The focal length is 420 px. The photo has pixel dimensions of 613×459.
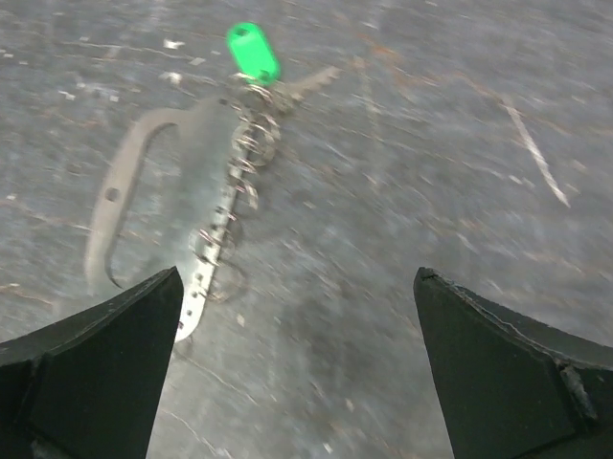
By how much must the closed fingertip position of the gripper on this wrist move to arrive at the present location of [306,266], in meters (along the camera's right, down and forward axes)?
(0.003, 0.003, 0.081)

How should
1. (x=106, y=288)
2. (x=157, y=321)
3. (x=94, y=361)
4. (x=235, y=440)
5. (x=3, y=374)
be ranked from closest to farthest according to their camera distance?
(x=3, y=374)
(x=94, y=361)
(x=157, y=321)
(x=235, y=440)
(x=106, y=288)

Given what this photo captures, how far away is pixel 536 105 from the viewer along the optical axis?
0.236m

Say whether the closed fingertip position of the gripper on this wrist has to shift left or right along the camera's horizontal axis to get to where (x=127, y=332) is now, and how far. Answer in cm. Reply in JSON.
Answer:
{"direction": "left", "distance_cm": 4.1}

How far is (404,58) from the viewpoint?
0.250 meters

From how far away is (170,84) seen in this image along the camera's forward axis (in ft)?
0.861

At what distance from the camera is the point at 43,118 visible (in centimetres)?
26.7

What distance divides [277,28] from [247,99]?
5.2 cm

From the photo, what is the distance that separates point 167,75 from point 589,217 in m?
0.261

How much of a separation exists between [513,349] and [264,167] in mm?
186

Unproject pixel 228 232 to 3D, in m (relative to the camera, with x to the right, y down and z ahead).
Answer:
(-0.045, 0.002, 0.238)

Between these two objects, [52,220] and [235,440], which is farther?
[52,220]

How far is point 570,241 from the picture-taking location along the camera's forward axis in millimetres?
219

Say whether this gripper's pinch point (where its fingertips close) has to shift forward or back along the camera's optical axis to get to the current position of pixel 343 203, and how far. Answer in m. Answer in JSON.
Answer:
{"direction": "forward", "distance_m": 0.086}

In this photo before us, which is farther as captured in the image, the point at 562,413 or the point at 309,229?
the point at 309,229

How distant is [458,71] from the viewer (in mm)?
245

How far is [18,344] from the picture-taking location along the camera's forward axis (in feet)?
0.267

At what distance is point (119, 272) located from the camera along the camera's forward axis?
240 mm

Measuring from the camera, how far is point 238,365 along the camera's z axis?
22.2cm

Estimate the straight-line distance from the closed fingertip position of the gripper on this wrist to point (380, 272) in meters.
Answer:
0.088

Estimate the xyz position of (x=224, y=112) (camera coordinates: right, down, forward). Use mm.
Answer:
(-51, -72, 255)

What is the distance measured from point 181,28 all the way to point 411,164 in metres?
0.175

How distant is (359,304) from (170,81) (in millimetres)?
182

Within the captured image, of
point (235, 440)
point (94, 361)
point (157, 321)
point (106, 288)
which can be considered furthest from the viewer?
point (106, 288)

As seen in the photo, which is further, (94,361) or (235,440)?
(235,440)

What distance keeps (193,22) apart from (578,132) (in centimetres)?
24.3

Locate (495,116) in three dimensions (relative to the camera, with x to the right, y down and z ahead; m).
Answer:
(0.108, -0.065, 0.237)
